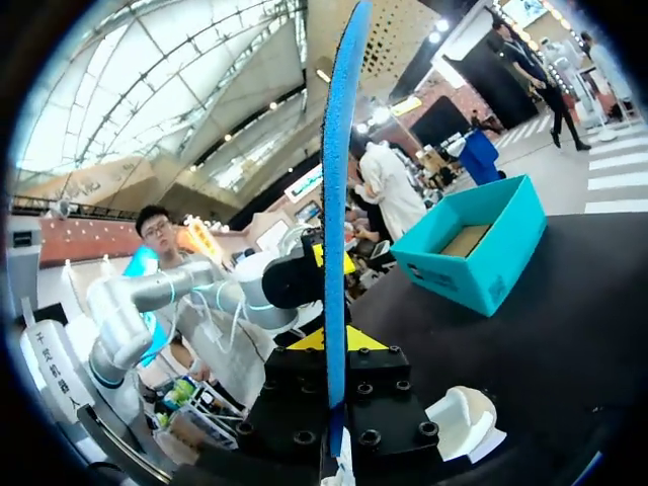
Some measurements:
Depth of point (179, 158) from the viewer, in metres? 4.02m.
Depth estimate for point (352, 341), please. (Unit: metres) 0.09m.
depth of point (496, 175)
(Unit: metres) 2.37m.
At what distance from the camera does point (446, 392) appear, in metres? 0.26m.
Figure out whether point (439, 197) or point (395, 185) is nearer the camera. Point (395, 185).
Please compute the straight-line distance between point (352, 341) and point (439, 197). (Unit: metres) 4.61m.
